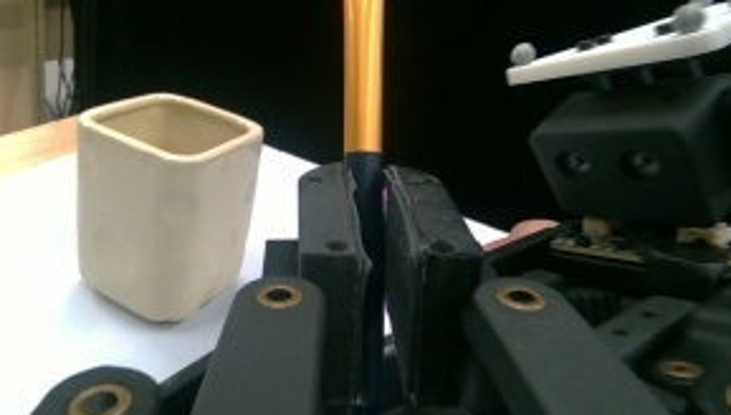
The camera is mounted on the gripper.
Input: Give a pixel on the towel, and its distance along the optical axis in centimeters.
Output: Not in frame
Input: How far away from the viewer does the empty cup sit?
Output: 26.6 cm
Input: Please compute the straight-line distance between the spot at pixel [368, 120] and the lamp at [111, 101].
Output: Not in the image
